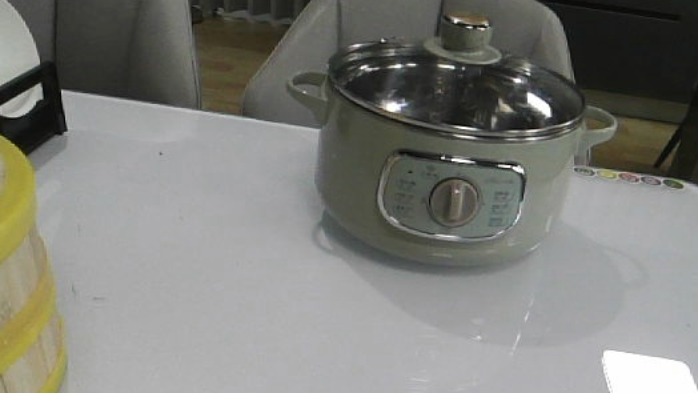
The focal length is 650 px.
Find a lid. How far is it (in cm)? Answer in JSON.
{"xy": [434, 71], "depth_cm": 58.3}
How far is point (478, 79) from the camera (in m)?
0.583
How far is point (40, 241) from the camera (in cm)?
41.7
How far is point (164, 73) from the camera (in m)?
0.867
